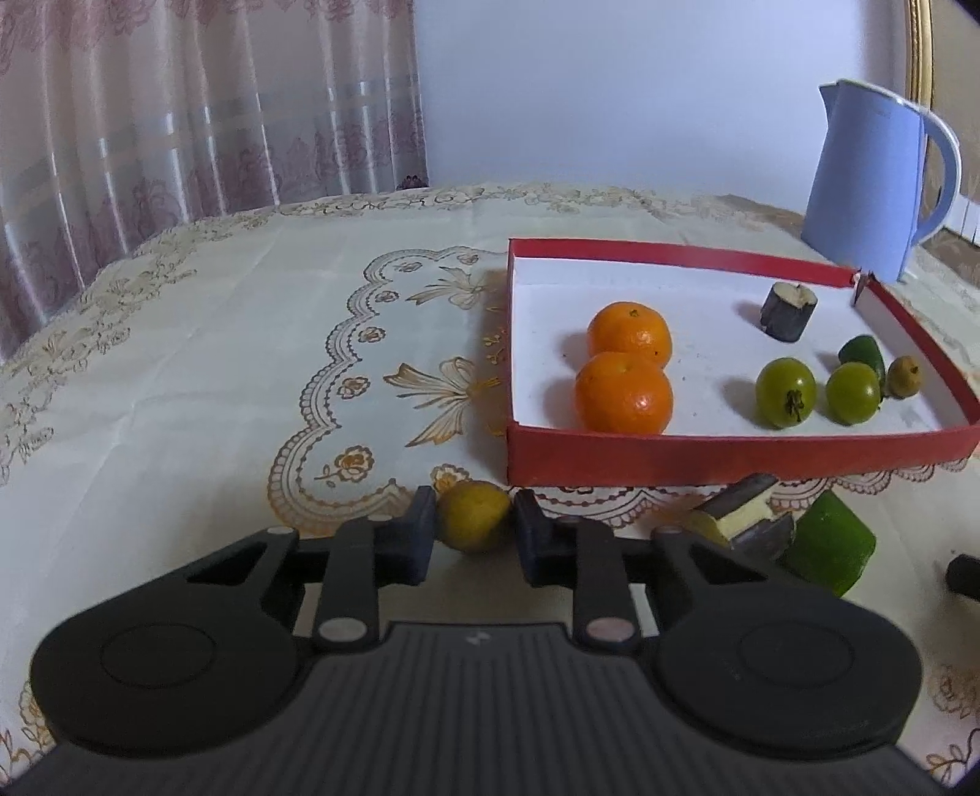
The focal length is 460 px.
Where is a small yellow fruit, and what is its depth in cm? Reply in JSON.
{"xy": [472, 515], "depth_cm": 13.0}
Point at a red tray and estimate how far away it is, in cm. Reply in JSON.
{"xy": [734, 457], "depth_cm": 15.6}
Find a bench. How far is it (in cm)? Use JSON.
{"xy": [184, 391], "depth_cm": 23.2}
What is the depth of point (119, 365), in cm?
25.7
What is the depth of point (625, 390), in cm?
17.4
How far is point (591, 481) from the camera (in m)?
0.17
